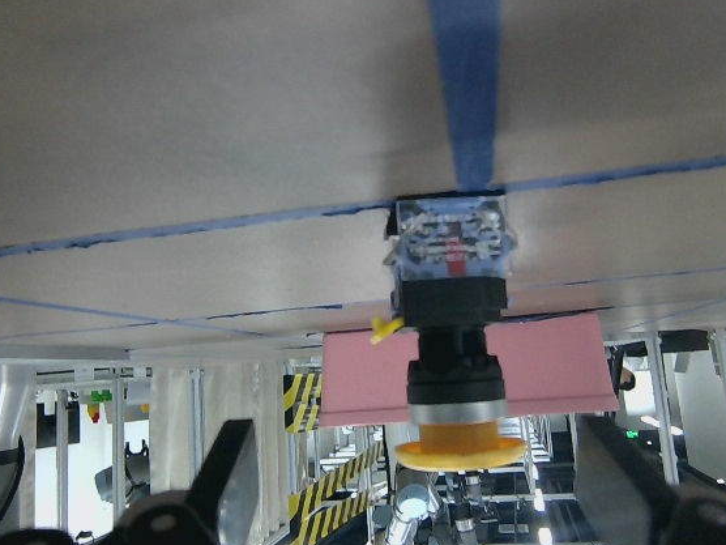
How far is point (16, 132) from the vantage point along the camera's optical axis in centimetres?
11.8

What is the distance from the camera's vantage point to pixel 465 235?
0.18 meters

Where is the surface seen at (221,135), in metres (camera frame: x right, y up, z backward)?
(-0.029, 0.028, -0.126)

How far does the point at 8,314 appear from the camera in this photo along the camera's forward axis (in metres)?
0.36

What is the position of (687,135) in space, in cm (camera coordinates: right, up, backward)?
(7.5, 3.2, -14.1)

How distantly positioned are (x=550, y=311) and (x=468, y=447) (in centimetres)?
47.9

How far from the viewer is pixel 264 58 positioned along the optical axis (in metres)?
0.10

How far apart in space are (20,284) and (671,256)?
32.1 cm

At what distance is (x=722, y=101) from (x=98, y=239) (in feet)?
0.60

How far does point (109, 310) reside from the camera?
14.90 inches

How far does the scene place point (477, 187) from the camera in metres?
0.17

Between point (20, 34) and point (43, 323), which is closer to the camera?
point (20, 34)

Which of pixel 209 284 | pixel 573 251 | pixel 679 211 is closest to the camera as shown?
pixel 679 211

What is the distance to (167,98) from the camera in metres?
0.11

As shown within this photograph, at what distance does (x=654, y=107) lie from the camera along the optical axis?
12.4 cm

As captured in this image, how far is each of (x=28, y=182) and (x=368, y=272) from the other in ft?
0.60

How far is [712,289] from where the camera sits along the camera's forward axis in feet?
1.65

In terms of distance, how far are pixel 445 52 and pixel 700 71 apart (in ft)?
0.16

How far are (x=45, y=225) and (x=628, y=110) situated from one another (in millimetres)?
161

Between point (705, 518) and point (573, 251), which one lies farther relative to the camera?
point (573, 251)

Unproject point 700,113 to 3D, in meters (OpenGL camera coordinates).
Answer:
(0.071, 0.034, -0.128)

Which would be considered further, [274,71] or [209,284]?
[209,284]

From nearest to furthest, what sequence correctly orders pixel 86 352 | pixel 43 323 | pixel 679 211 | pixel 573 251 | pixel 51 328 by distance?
1. pixel 679 211
2. pixel 573 251
3. pixel 43 323
4. pixel 51 328
5. pixel 86 352
